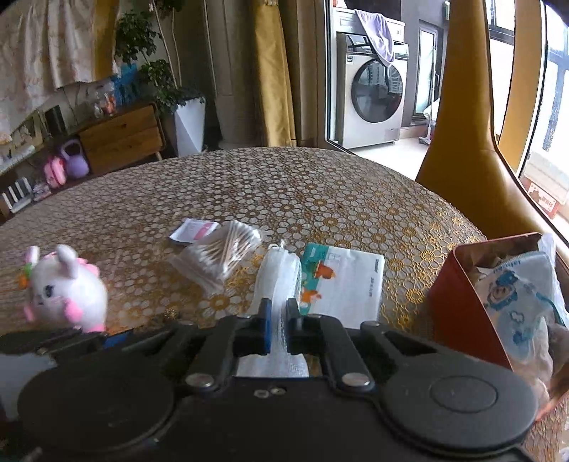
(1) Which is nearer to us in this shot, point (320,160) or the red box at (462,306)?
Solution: the red box at (462,306)
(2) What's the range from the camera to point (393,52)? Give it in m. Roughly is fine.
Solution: about 1.28 m
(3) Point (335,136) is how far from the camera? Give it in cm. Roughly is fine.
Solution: about 163 cm
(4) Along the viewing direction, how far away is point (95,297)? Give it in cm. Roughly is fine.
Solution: about 21 cm
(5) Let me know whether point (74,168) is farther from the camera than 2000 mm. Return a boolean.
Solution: false
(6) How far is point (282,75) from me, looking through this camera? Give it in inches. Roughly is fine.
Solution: about 50 in
